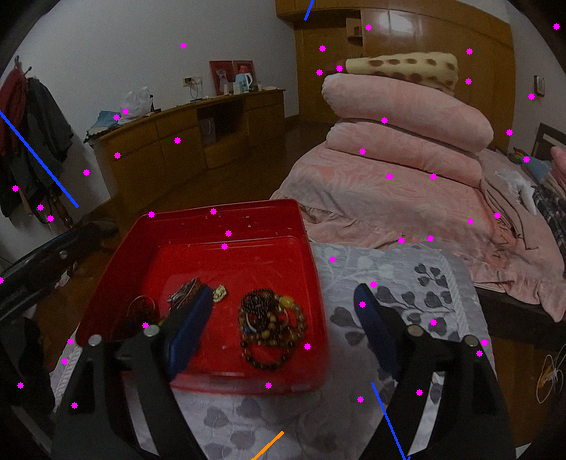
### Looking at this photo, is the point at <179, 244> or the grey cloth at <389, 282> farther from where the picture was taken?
the point at <179, 244>

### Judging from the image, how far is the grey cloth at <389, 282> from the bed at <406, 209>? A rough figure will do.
37cm

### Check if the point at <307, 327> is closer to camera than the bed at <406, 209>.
yes

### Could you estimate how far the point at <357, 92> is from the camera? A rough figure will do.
59cm

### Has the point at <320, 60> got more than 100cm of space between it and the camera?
yes

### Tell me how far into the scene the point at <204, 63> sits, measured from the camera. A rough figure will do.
165cm

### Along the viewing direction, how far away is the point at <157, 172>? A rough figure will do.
131cm

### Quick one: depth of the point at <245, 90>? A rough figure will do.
181cm

